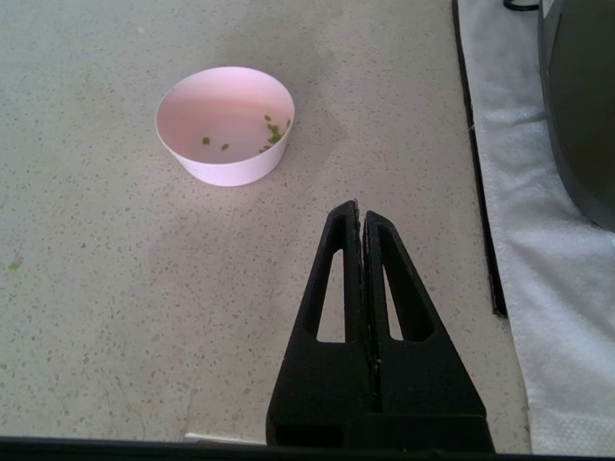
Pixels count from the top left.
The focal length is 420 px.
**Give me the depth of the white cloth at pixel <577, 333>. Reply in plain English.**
The white cloth at pixel <577, 333> appears at a camera distance of 295 mm.

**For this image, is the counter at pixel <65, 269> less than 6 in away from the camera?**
No

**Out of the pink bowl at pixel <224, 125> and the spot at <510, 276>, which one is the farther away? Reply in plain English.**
Looking at the pink bowl at pixel <224, 125> and the spot at <510, 276>, the one further back is the pink bowl at pixel <224, 125>.

